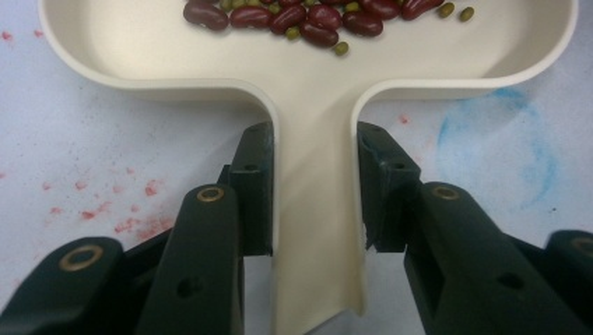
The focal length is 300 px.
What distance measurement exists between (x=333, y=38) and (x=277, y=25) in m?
0.020

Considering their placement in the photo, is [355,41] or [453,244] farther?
[355,41]

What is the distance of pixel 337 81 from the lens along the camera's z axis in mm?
107

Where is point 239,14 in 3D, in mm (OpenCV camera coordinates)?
(-20, -54, 105)

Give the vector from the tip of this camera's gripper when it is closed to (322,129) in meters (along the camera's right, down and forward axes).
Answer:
(0.004, -0.009, -0.003)

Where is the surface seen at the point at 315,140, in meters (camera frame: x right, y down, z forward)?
(0.006, -0.009, 0.104)

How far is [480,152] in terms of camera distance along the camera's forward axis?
113mm

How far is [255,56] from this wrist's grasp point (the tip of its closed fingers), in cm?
4.0

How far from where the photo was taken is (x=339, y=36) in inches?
4.17

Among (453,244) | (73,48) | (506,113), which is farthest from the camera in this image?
(506,113)

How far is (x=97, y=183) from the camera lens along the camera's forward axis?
0.112 metres

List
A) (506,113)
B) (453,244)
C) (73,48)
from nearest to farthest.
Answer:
(453,244)
(73,48)
(506,113)

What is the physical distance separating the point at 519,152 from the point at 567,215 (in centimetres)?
2.9

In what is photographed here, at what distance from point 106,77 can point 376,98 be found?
0.084 meters

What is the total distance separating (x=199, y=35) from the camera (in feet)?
0.359

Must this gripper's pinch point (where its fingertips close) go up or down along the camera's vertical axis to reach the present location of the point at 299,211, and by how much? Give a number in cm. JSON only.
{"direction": "down", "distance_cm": 1.9}

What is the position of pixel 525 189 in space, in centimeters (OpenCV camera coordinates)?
(8.5, 0.8, 11.2)

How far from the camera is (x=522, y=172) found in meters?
0.113

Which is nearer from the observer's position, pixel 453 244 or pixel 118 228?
pixel 453 244

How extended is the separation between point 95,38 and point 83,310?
99mm

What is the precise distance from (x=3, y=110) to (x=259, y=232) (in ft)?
0.376

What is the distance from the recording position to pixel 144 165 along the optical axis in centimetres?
11.3

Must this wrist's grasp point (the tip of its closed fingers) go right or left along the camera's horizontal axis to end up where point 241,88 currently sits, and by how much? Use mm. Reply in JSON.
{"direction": "left", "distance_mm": 21}

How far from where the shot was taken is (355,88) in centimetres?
10.7

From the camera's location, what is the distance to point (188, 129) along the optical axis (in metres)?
0.114

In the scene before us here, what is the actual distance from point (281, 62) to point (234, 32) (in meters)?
0.021
